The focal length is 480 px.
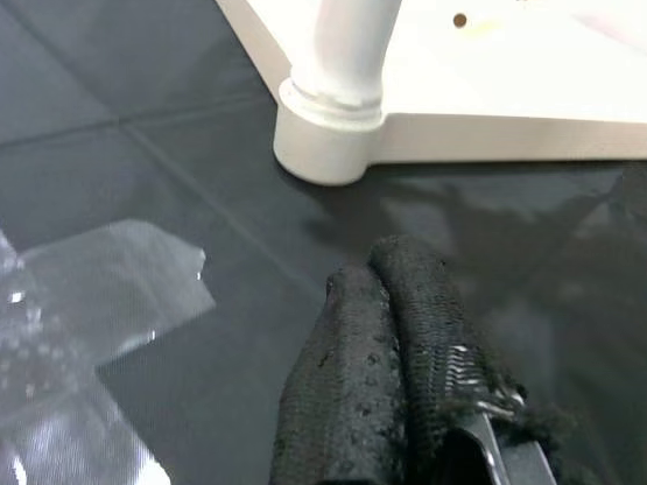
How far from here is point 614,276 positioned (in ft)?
0.796

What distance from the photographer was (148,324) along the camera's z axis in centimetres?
15.9

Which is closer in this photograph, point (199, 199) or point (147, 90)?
point (199, 199)

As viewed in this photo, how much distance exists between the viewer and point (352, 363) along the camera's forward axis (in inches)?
2.43

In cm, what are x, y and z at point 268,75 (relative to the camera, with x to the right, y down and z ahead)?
(-3.3, -10.4, 29.3)

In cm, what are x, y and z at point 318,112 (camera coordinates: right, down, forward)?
(-0.2, -5.9, 21.6)

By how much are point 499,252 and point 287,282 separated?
113 millimetres

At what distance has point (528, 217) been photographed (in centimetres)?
25.7

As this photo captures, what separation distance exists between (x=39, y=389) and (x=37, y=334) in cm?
1.9

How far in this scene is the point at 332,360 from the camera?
6.4 centimetres

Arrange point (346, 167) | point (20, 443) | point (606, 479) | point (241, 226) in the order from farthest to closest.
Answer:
point (346, 167), point (241, 226), point (606, 479), point (20, 443)

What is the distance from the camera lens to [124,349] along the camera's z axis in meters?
0.151

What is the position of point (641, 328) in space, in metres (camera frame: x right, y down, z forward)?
(0.152, 0.041, 0.217)

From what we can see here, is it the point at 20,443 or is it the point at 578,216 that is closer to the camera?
the point at 20,443

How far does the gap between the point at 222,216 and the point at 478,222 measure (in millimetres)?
131

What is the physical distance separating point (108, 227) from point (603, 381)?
0.205 metres

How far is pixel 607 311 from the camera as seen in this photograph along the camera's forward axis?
22.0cm

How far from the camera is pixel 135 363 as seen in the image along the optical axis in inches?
5.84

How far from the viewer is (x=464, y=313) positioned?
0.229 ft

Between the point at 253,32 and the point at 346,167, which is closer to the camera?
the point at 346,167

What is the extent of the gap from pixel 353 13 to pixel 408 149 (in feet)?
0.264

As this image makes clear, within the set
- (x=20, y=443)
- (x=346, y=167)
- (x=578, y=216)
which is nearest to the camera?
(x=20, y=443)

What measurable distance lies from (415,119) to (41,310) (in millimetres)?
182
